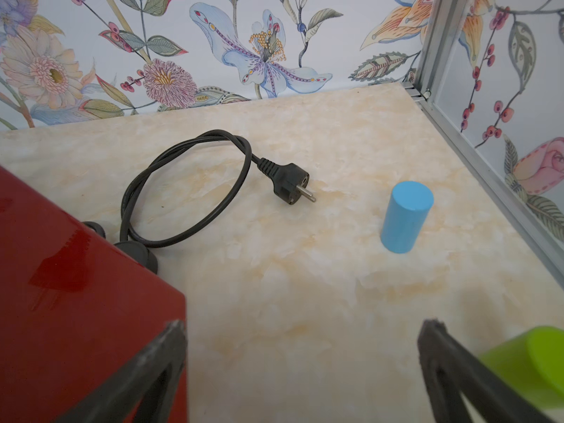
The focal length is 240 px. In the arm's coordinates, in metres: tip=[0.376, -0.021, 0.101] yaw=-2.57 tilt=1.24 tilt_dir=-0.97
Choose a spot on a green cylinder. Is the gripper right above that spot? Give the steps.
Green cylinder: pixel (550, 366)
Going straight down, the gripper lands at: (313, 382)
Gap right in the image ~ 0.111 m
Gap up in the image ~ -0.003 m
Image right, in the arm's axes = (cos(yaw), sin(yaw)) = (cos(-2.57), sin(-2.57)) = (-0.841, -0.541)
Image up, in the arm's axes = (-sin(yaw), cos(yaw)) = (0.541, -0.841)
Move = gap right * image right + gap up * image up = 0.111 * (-0.841, -0.541) + (-0.003) * (0.541, -0.841) = (-0.095, -0.058) m
New position = tip + move = (0.376, -0.021) + (-0.095, -0.058) = (0.281, -0.079) m
Length of the move = sqrt((-0.095)**2 + (-0.058)**2) = 0.111 m
Lined up (within 0.02 m)? 0.111 >= 0.02, so no
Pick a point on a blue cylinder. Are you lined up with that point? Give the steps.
Blue cylinder: pixel (407, 216)
Going straight down, the gripper lands at: (313, 382)
Gap right in the image ~ 0.076 m
Gap up in the image ~ 0.088 m
Image right, in the arm's axes = (cos(yaw), sin(yaw)) = (cos(-2.57), sin(-2.57)) = (-0.841, -0.541)
Image up, in the arm's axes = (-sin(yaw), cos(yaw)) = (0.541, -0.841)
Move = gap right * image right + gap up * image up = 0.076 * (-0.841, -0.541) + 0.088 * (0.541, -0.841) = (-0.016, -0.115) m
New position = tip + move = (0.376, -0.021) + (-0.016, -0.115) = (0.360, -0.136) m
Length of the move = sqrt((-0.016)**2 + (-0.115)**2) = 0.116 m
Lined up (within 0.02 m)? 0.116 >= 0.02, so no
